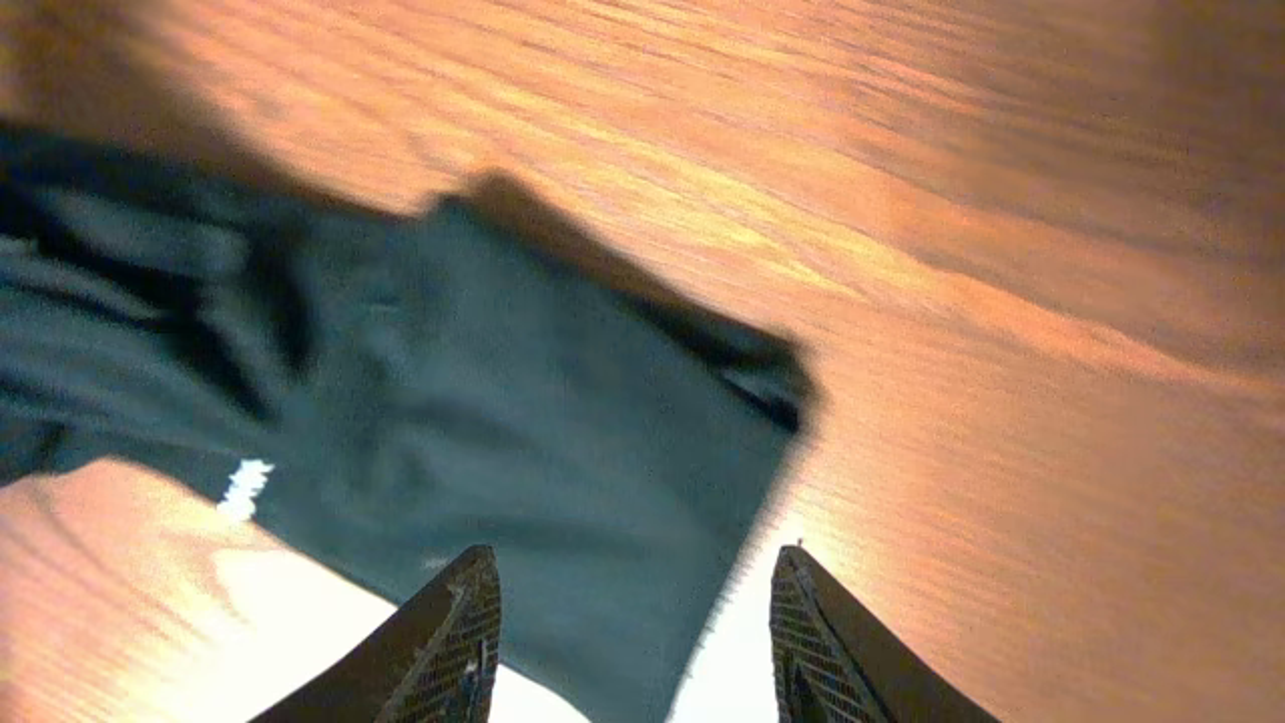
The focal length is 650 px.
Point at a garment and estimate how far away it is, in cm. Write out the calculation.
Position in the image: (456, 400)
Edge pixels: (292, 545), (423, 216)
Span in the image = √((423 - 292)² + (545 - 216)²) = 354 px
True span ≈ 17.0 cm
Distance = focal length · true span / span in the image = 650 · 17.0 / 354 = 31.2 cm
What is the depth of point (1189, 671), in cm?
24.0
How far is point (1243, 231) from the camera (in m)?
0.225
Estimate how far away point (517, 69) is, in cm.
27.4
